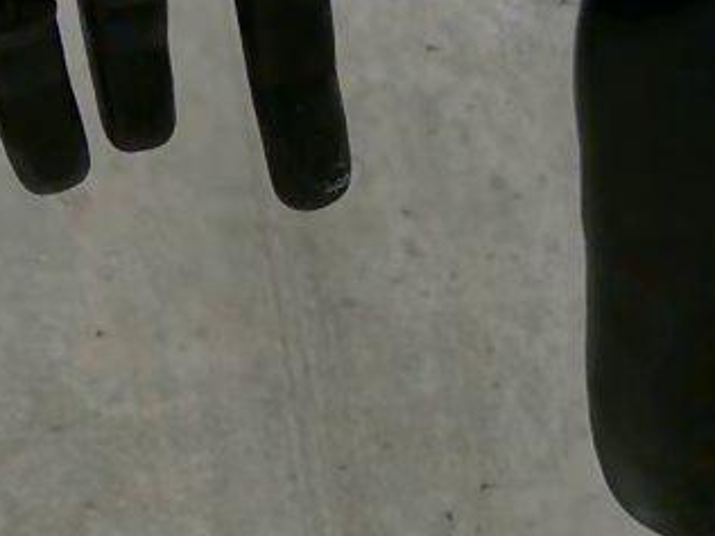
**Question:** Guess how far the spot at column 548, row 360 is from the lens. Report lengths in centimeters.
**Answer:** 72.4

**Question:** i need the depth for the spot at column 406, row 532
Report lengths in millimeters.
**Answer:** 626

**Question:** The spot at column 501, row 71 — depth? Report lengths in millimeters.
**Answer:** 768

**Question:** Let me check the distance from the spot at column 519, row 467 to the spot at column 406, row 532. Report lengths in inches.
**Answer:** 4.5

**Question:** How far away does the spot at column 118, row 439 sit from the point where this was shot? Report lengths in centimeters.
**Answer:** 54.4

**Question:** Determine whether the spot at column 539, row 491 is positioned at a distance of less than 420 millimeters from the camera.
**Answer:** nope

